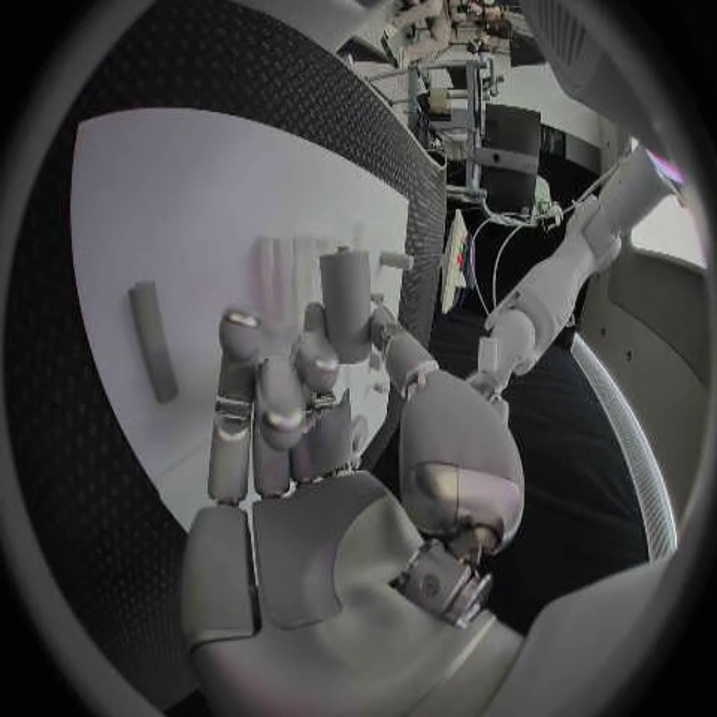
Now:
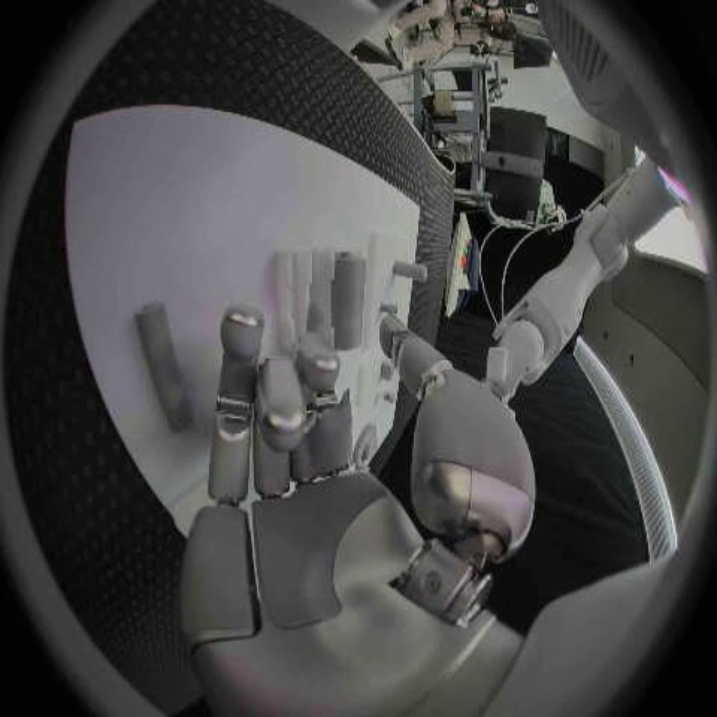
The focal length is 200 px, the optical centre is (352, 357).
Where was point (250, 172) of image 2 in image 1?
[238, 166]
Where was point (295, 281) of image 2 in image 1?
[280, 266]
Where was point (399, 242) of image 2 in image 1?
[387, 234]
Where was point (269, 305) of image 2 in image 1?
[255, 287]
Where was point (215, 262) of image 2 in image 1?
[205, 246]
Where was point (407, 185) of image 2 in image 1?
[396, 180]
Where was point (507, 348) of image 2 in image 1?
[498, 339]
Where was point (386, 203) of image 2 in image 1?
[373, 196]
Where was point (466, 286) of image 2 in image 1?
[463, 283]
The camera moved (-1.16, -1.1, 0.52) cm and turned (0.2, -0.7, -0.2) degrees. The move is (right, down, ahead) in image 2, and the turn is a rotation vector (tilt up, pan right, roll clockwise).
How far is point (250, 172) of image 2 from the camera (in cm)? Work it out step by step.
Match in image 1: (238, 166)
Lens distortion: too large to triangulate
Depth ≈ 8.7 cm
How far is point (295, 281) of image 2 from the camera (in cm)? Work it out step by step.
Match in image 1: (280, 266)
Lens distortion: too large to triangulate
Depth ≈ 13.2 cm
